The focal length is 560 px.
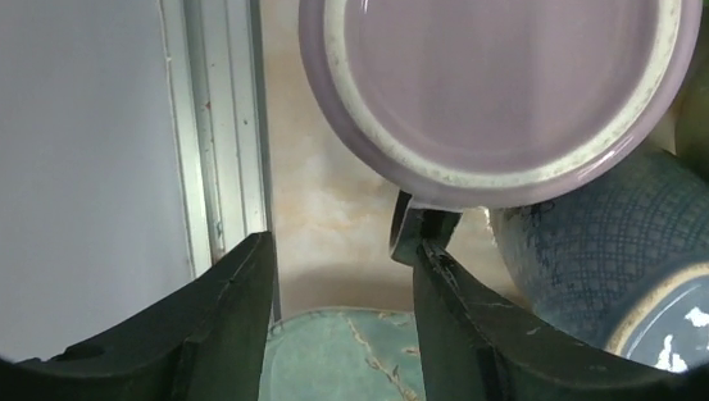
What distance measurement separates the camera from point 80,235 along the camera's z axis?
0.193m

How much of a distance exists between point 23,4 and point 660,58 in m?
0.170

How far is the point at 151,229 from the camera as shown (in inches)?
9.64

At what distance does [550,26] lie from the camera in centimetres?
10.9

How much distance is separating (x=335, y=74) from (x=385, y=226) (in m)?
0.113

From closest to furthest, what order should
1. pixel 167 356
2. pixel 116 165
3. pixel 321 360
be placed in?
pixel 167 356 → pixel 116 165 → pixel 321 360

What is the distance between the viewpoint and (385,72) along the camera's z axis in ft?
0.377

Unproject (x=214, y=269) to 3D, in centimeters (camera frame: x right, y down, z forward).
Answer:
(-3.0, 1.5, 11.7)

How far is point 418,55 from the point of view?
0.372ft

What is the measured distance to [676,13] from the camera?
0.344 ft

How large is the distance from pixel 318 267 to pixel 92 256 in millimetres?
86

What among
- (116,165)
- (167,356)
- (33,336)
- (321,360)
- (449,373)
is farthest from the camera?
(321,360)

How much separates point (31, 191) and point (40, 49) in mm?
45

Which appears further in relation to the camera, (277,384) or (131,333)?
(277,384)

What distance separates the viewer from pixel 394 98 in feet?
0.384

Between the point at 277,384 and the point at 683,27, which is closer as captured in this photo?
the point at 683,27

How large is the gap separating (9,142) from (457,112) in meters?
0.129

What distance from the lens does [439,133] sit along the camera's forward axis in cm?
11.9

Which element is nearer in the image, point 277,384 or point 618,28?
point 618,28

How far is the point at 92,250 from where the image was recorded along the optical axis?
0.662 feet

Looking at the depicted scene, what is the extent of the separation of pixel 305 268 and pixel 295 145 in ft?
0.169

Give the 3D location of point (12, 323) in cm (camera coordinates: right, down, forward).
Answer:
(-10.2, 3.7, 16.2)

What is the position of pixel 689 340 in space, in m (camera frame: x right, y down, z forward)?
(0.074, 0.031, 0.126)
